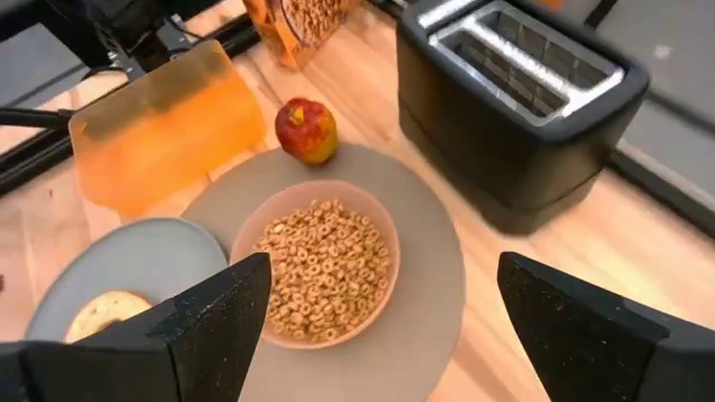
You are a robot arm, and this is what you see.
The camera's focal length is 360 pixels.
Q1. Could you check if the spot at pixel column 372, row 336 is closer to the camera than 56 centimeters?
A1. yes

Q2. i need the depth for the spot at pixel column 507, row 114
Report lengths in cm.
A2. Its depth is about 28.3 centimeters.

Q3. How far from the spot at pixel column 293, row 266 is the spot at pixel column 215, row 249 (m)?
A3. Just about 0.131 meters.

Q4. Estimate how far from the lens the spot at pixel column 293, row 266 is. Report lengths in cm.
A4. Depth: 37.3 centimeters.

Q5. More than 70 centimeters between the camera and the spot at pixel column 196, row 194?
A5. no

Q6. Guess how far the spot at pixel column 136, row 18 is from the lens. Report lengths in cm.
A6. Approximately 51.0 centimeters.

